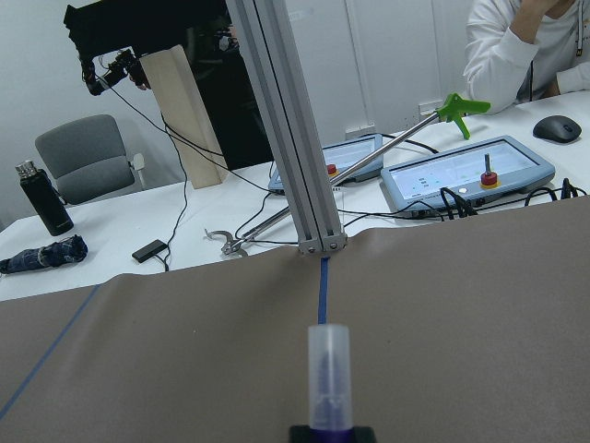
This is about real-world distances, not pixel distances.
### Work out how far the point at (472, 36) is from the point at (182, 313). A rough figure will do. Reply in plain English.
Straight-line distance, the point at (472, 36) to the point at (182, 313): 112 cm.

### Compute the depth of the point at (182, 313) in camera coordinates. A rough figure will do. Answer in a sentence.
The z-distance from the camera to the point at (182, 313) is 60 cm.

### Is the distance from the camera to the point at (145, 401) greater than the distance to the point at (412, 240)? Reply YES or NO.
NO

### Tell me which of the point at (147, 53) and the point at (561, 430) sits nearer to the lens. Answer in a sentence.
Looking at the point at (147, 53) and the point at (561, 430), the camera sits closer to the point at (561, 430).

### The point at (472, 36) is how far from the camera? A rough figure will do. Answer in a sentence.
By my estimate, the point at (472, 36) is 121 cm from the camera.

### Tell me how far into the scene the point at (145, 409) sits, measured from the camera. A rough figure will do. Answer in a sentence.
Along the camera's viewing axis, the point at (145, 409) is 46 cm out.

